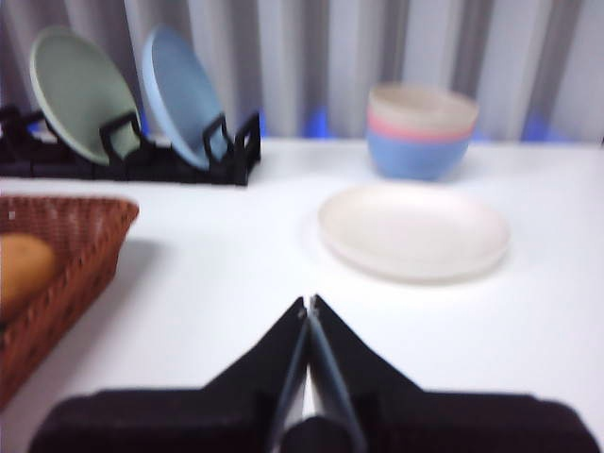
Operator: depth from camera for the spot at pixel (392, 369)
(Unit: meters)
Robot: 0.088 meters
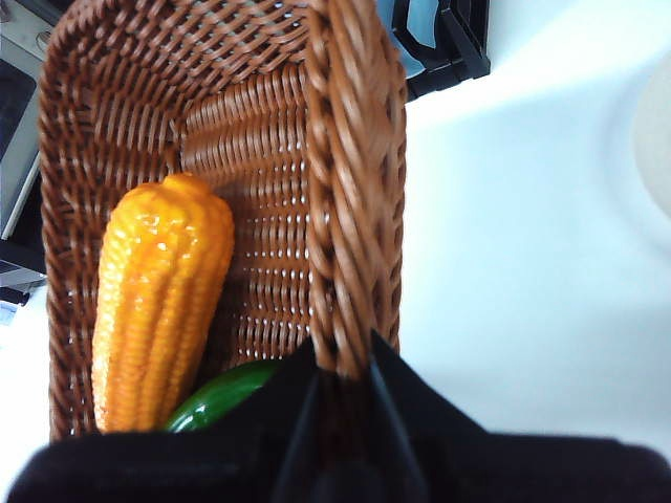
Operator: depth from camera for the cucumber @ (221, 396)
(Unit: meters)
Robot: 0.183 meters
